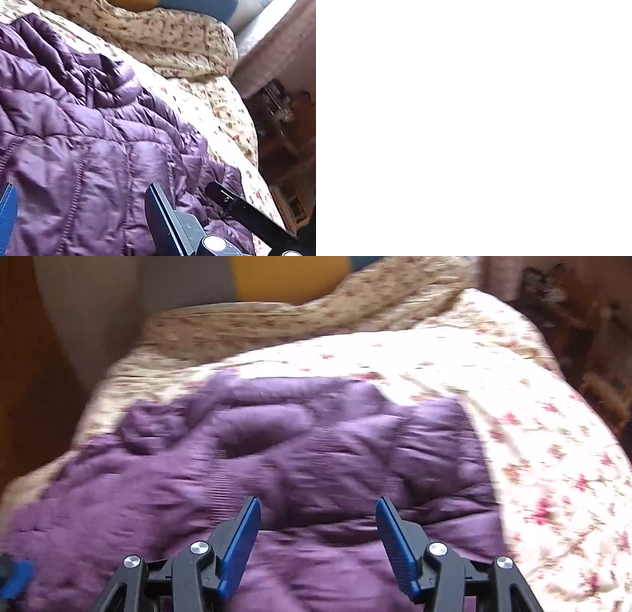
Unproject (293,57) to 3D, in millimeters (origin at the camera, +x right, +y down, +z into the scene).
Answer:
(848, -403, 1538)

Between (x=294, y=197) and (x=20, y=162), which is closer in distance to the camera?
(x=20, y=162)

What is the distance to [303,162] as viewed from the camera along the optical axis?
1.803 m

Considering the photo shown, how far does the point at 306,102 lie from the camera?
6.871 feet

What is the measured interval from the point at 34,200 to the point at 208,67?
1064 millimetres

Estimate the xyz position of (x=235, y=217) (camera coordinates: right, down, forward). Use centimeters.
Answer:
(7.7, 8.2, 25.2)

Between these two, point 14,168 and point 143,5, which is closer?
point 14,168

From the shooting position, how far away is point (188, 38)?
109.8cm

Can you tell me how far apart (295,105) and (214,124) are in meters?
1.571

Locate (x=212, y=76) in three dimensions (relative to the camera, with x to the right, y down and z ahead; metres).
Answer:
(0.238, -0.216, 1.175)

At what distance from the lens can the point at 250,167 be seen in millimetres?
721

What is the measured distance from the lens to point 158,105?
39.8 centimetres

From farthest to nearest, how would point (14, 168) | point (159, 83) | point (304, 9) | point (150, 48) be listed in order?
point (304, 9) > point (150, 48) > point (159, 83) > point (14, 168)

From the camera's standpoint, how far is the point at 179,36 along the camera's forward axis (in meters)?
1.077

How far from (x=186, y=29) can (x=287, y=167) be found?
1248 mm

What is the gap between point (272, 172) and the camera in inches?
73.07

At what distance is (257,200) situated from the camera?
25.04 inches

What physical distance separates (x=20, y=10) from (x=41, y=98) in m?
0.354

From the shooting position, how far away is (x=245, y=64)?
151.6cm

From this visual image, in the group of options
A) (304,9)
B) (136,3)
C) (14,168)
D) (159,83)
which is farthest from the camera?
(304,9)

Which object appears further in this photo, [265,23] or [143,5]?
[265,23]

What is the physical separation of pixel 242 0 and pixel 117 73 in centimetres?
132.5

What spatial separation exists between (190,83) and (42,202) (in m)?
0.992
